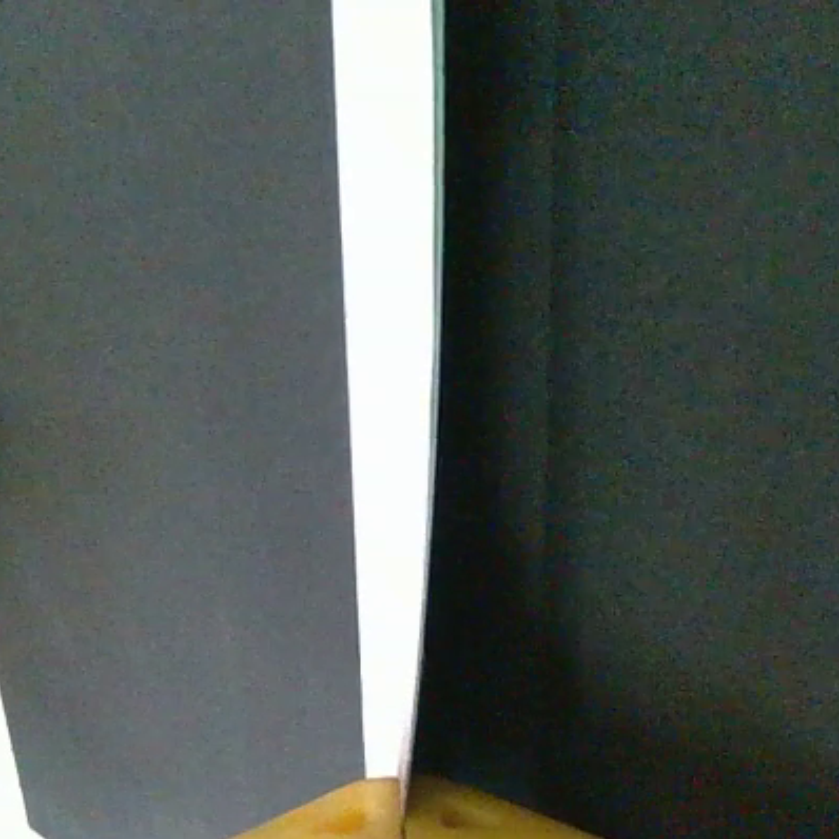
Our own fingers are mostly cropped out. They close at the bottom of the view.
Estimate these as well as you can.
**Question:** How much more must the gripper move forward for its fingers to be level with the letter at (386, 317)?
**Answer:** Looks like 1.4 cm.

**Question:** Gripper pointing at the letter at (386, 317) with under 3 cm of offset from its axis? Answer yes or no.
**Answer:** no

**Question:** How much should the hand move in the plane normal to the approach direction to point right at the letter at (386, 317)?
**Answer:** The gripper should go 0.2 cm to the left and 5.4 cm up.

